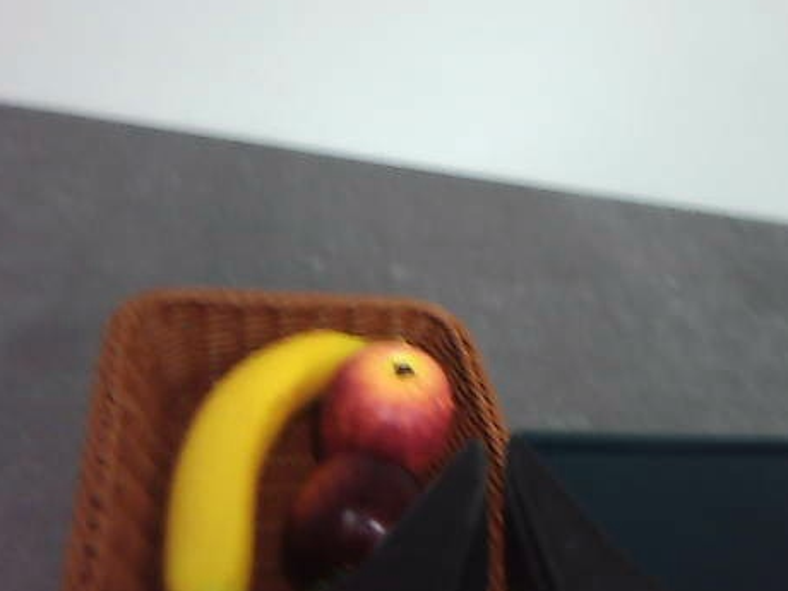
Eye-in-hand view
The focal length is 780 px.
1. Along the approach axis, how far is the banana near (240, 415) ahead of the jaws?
approx. 231 mm
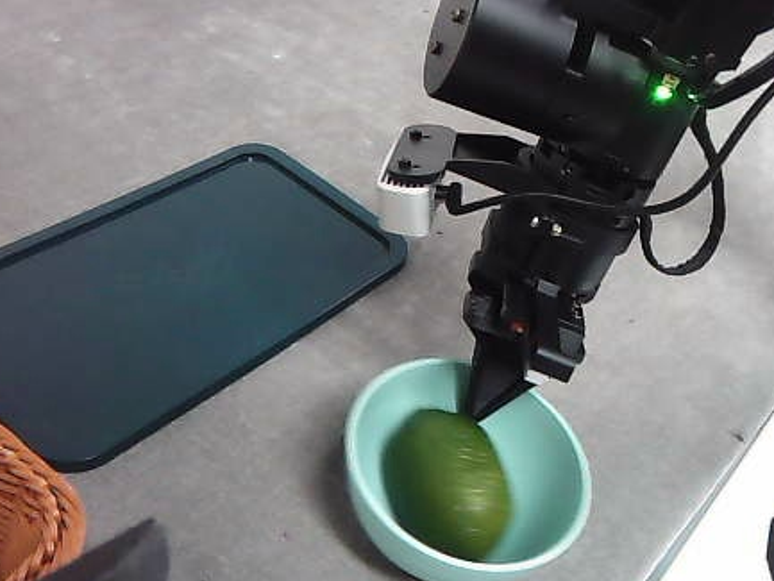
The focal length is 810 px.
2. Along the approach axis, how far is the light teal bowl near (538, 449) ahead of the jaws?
approx. 268 mm
